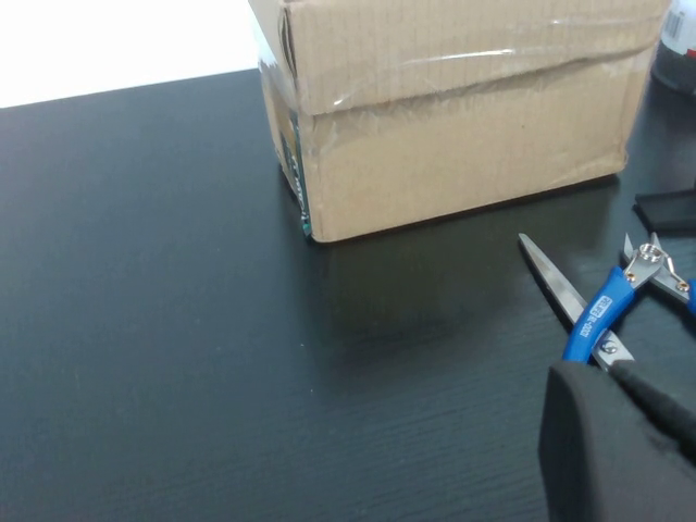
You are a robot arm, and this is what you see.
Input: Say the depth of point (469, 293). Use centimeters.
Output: 32.9
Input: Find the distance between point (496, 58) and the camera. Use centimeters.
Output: 31.4
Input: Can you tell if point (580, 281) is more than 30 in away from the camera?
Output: no
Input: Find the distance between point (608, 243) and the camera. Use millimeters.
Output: 351
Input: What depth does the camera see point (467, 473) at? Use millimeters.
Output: 253
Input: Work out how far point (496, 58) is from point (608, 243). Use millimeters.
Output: 115
